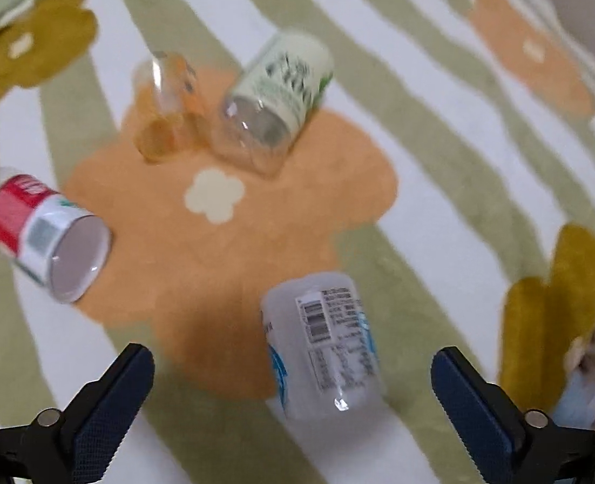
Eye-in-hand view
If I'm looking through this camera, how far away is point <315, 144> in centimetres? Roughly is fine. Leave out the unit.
28
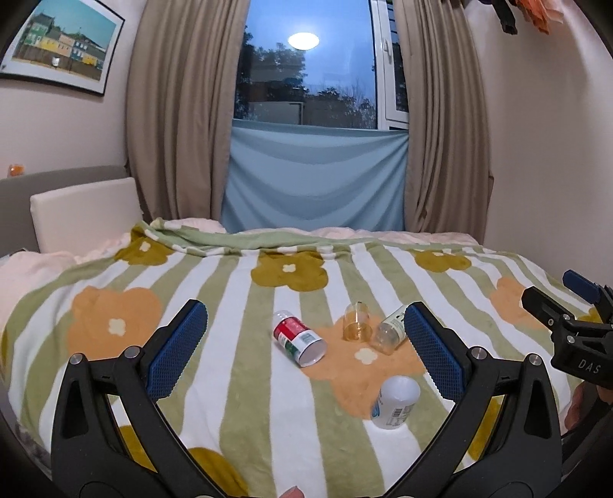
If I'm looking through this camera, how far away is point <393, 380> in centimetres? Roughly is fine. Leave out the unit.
28
